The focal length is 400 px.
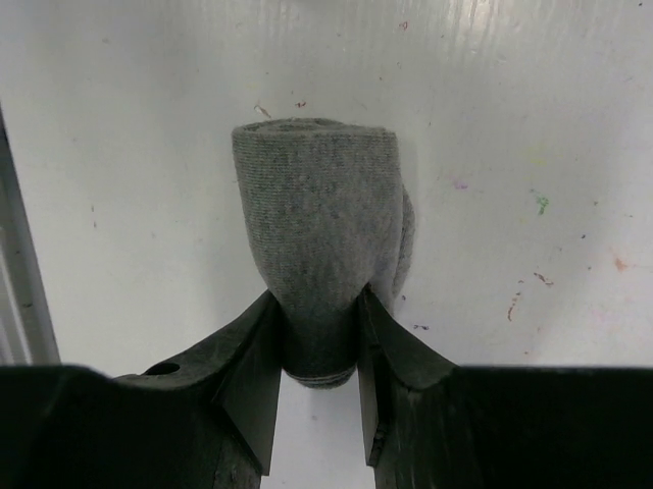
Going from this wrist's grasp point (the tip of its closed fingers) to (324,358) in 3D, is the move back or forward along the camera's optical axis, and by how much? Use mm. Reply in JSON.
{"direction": "back", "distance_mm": 22}

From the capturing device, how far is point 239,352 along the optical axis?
0.278 ft

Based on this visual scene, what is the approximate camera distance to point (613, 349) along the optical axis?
0.163 metres

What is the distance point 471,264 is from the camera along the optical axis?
0.518ft

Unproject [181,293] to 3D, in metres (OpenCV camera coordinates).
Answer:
(-0.070, 0.023, 0.183)

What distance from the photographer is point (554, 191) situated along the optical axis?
0.143m

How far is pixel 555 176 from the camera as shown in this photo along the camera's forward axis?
141 millimetres

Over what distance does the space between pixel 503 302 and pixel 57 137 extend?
0.634ft

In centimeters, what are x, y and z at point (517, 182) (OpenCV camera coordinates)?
(6.6, -2.1, 14.4)

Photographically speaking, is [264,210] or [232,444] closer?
[232,444]

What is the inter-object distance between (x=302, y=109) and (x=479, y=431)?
131 millimetres

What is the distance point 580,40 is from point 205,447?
14.9cm

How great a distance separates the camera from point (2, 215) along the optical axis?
18.0 centimetres

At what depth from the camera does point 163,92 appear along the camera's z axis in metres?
0.149

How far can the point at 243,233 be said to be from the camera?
167mm

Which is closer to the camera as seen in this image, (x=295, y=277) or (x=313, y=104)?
(x=295, y=277)

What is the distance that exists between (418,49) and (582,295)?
112mm

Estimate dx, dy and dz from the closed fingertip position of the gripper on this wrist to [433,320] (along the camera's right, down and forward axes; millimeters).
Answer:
(47, 15, 21)

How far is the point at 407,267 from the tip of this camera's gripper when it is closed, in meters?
0.038

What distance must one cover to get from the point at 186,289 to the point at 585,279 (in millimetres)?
166

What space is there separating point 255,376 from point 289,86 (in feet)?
0.334

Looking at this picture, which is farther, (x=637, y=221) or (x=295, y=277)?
(x=637, y=221)

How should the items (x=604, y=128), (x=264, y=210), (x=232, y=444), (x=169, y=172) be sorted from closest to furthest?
(x=232, y=444) → (x=264, y=210) → (x=604, y=128) → (x=169, y=172)

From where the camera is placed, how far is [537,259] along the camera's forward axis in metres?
0.153

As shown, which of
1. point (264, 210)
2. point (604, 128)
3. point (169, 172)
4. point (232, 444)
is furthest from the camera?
point (169, 172)

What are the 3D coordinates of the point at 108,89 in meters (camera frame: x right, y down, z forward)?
(-0.086, -0.058, 0.151)

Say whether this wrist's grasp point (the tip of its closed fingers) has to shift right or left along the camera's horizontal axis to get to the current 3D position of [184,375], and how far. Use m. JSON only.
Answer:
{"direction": "left", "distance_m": 0.021}
